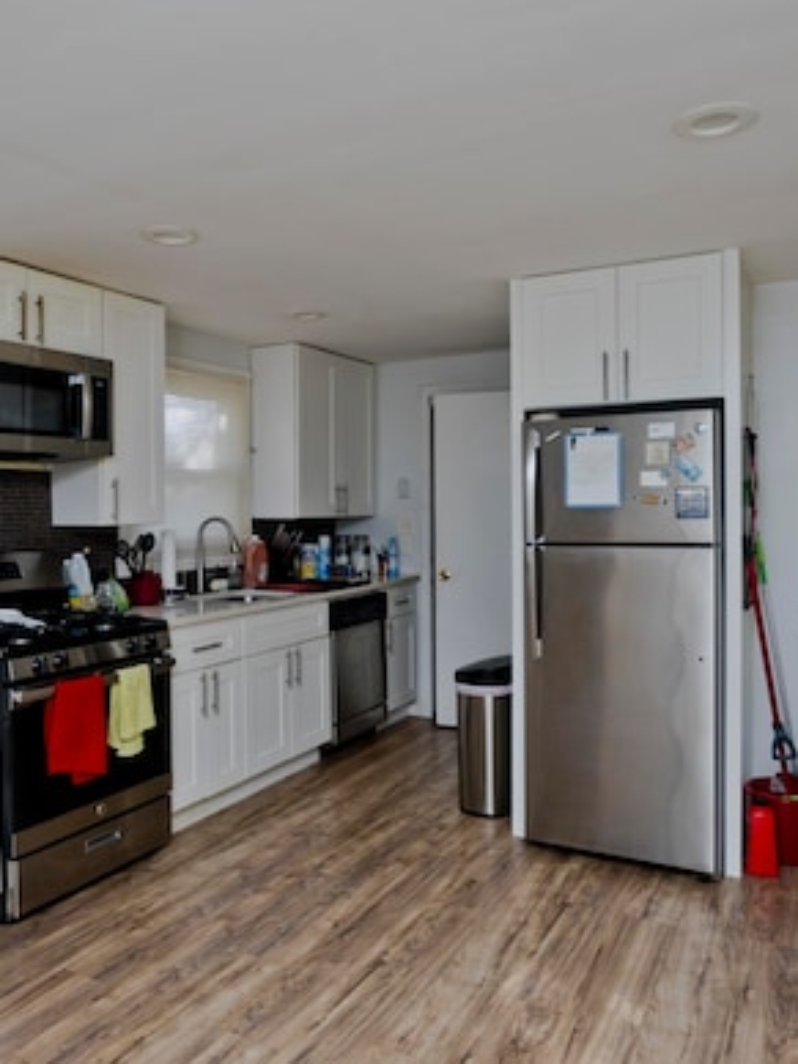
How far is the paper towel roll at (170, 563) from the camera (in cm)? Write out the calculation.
Edge pixels: (167, 528), (170, 591)
Physical size ≈ 31.8 cm
Apparent size = √((170 − 167)² + (591 − 528)²) = 63 px
Focal length ≈ 910 px
Distance from the camera = focal length × physical size / apparent size = 910 × 31.8 / 63 = 459.3 cm
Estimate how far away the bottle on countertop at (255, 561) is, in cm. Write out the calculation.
Edge pixels: (252, 533), (253, 590)
Physical size ≈ 30.5 cm
Apparent size = √((253 − 252)² + (590 − 533)²) = 57 px
Distance from the camera = focal length × physical size / apparent size = 910 × 30.5 / 57 = 486.9 cm
